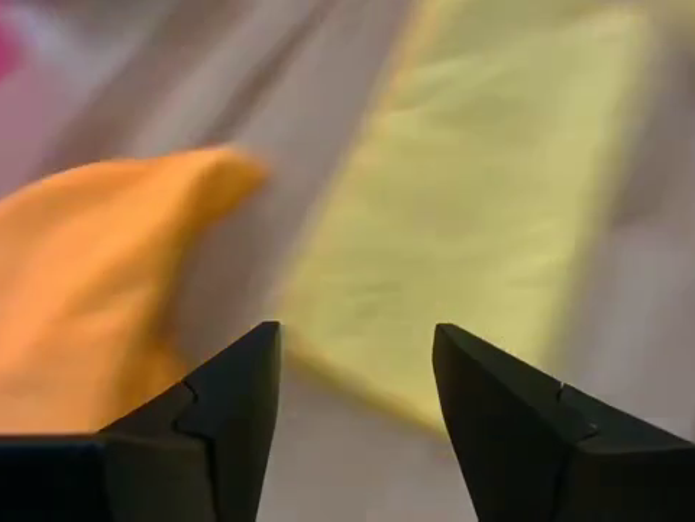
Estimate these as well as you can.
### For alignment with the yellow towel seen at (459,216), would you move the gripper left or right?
That's right.

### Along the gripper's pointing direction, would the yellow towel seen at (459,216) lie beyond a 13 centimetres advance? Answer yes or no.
yes

